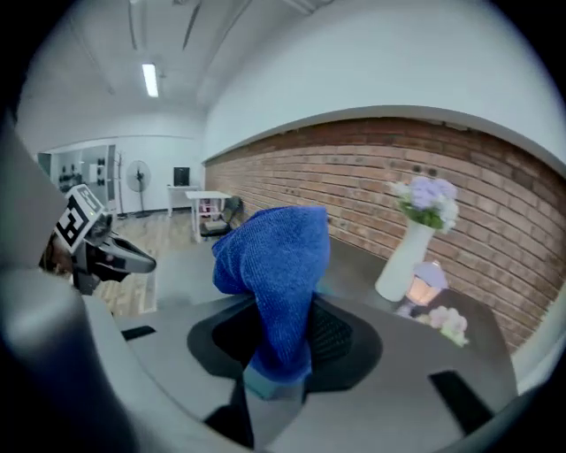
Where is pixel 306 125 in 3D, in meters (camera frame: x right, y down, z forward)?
(0.140, -0.670, 0.743)

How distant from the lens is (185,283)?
28.8 cm

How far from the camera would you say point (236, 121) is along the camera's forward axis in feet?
4.327

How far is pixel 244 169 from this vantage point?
150.3cm

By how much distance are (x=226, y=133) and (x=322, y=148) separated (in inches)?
62.04

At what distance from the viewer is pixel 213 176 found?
2.642 meters

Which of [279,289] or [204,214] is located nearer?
[279,289]

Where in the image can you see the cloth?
(275, 266)

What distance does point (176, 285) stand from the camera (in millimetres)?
273

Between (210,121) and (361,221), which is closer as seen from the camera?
(361,221)

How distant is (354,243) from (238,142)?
1.507 metres

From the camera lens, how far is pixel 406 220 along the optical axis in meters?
0.471

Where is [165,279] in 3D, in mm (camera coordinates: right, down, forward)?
(-324, 140, 279)

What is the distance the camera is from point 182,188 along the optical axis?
9.475 ft

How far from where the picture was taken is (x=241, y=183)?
1.585 metres

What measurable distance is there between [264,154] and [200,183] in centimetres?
330.5

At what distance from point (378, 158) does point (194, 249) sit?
2.943ft

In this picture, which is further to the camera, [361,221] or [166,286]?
[361,221]
